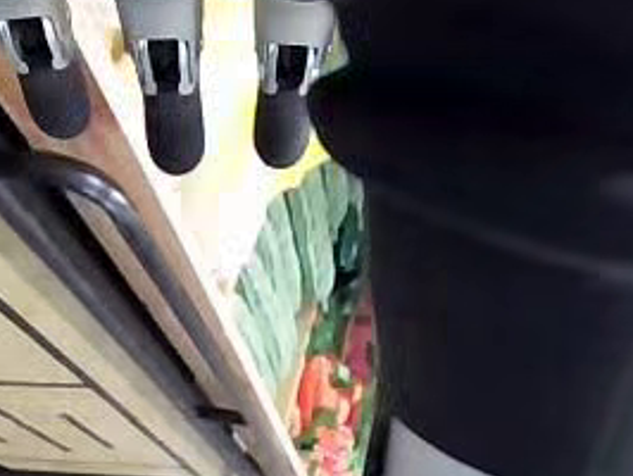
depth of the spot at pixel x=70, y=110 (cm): 18.7
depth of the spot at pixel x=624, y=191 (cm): 5.4
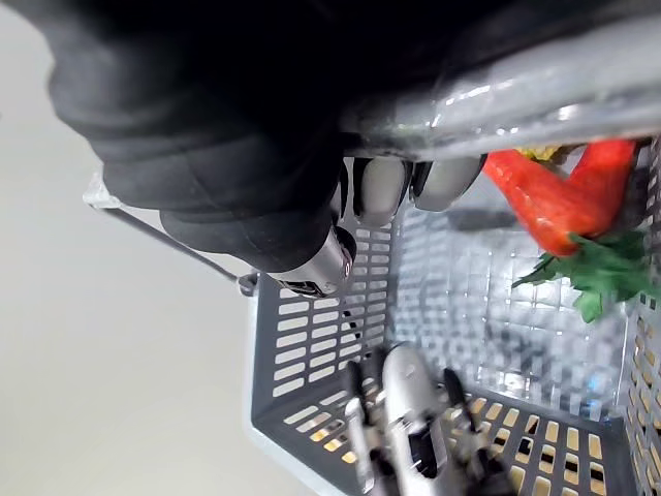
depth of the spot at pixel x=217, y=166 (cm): 5.5
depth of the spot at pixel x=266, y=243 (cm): 7.2
